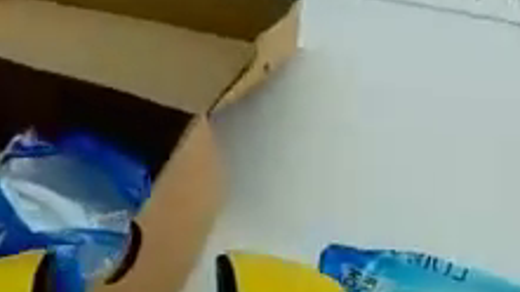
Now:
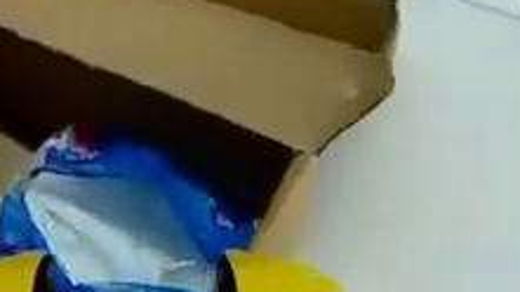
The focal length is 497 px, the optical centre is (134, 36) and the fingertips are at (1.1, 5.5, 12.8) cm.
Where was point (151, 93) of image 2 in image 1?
[86, 86]
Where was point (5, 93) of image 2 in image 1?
out of view
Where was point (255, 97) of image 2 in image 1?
[166, 83]
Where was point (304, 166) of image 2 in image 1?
[196, 125]
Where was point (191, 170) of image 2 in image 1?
[122, 145]
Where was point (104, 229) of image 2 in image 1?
[59, 198]
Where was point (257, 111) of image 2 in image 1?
[165, 92]
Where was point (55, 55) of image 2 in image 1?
[13, 65]
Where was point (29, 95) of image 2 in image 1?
out of view
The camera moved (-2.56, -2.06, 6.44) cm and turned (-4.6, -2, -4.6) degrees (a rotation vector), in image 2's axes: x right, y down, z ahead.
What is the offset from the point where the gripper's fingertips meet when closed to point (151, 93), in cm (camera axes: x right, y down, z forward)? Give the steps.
In image 1: (86, 86)
Lens distortion: small
Corrected for the turn = (86, 86) rotated by (4.6, 2, 4.6) degrees = (101, 43)
Disparity in x = 101 - 151 = -50 px
Pixels from centre = 101 - 134 = -33 px
Depth = (focal length * move right - pixels from centre * move ahead) / disparity = (497 * (-2.56) - (-33) * 6.44) / (-50) = (-1272.32 - (-212.52)) / (-50) = -1059.8 / (-50) = 21.2 cm
Right of the camera = (x - centre x) * depth / focal length = (151 - 134) * 21.2 / 497 = 0.7 cm
Down from the camera = (y - centre y) * depth / focal length = (93 - 36) * 21.2 / 497 = 2.4 cm
From the fingertips = (right, down, depth) - fingertips = (0.7, 2.4, 21.2) - (1.1, 5.5, 12.8) = (-0.4, -3.1, 8.4) cm
Would the fingertips close on that exact spot? no
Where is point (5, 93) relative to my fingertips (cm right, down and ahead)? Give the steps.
In image 1: out of view, so can't triangulate
Estimated depth ~ 30.7 cm
Right of the camera ~ -8.2 cm
Down from the camera ~ 3.6 cm
From the fingertips = (right, down, depth) - fingertips = (-8.2, 3.6, 30.7) - (1.1, 5.5, 12.8) = (-9.3, -1.9, 17.9) cm
Would the fingertips close on that exact spot? no
